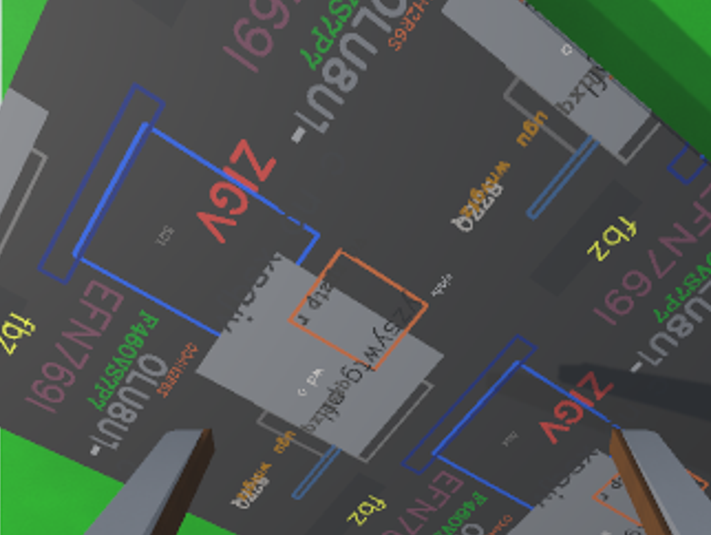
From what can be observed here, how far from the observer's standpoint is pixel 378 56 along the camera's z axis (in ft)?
0.429

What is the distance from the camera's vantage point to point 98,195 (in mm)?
147

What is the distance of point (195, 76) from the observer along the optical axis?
135 millimetres

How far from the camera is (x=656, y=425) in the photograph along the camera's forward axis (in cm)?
16.6

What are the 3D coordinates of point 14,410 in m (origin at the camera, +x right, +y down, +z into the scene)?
(-0.093, 0.039, 0.174)

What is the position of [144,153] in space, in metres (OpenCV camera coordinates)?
(-0.048, -0.026, 0.143)

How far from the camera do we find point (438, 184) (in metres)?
0.141

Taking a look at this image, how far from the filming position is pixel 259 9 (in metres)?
0.129

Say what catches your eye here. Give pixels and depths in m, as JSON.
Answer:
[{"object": "book", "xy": [383, 264], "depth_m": 0.150}]

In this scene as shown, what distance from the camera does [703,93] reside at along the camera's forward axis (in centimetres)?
15.9

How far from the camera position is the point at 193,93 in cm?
13.7
